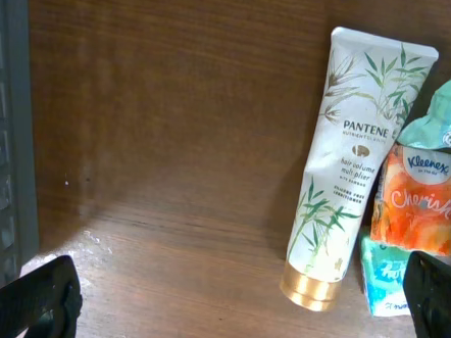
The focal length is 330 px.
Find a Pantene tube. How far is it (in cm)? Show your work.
Position in the image: (380, 66)
Endpoints: (326, 310), (386, 37)
Size in pixels = √((386 - 326)² + (310 - 37)²) = 280 px
Actual size ≈ 21.4 cm
Distance = focal length × actual size / size in pixels = 330 × 21.4 / 280 = 25.2 cm
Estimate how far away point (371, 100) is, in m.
0.233
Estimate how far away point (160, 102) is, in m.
0.283
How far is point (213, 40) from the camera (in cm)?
26.5
